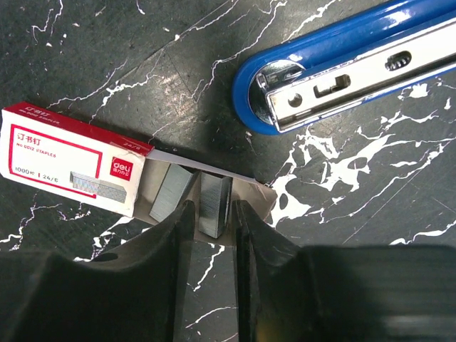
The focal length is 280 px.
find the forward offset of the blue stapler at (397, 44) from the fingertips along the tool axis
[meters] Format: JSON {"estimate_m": 0.011}
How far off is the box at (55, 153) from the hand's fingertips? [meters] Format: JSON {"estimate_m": 0.080}
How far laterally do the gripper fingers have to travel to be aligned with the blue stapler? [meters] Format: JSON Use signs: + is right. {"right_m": 0.066}
